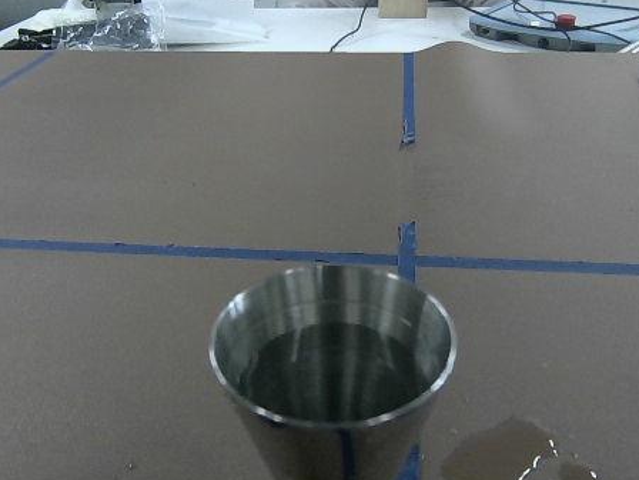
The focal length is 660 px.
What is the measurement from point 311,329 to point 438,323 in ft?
0.104

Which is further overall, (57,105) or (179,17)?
(179,17)

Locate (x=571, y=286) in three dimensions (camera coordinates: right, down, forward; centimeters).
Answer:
(12.7, 2.3, 33.8)

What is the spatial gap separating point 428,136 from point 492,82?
5.69 inches

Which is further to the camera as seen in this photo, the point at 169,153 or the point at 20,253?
the point at 169,153

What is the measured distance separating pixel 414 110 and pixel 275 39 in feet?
2.210

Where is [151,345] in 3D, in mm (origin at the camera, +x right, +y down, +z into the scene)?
(-77, 48, 309)

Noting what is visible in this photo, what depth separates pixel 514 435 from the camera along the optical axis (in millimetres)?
258

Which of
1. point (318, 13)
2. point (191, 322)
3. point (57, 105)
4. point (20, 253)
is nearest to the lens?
point (191, 322)

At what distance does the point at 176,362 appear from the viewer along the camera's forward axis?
0.299 meters

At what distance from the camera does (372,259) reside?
365mm

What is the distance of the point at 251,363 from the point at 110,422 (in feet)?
0.488

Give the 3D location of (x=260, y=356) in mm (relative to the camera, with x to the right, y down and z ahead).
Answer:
(-13, 26, 149)

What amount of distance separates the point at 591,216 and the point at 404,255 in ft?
0.398

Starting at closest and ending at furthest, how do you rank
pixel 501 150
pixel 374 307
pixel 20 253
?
1. pixel 374 307
2. pixel 20 253
3. pixel 501 150

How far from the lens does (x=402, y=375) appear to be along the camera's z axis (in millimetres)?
145

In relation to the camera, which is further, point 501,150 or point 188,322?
point 501,150

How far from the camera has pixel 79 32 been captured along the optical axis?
3.255ft

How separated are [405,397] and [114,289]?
0.238m

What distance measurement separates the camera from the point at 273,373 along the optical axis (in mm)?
152

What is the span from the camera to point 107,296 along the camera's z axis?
343mm

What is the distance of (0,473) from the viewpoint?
250 millimetres

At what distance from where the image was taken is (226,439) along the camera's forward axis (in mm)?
261
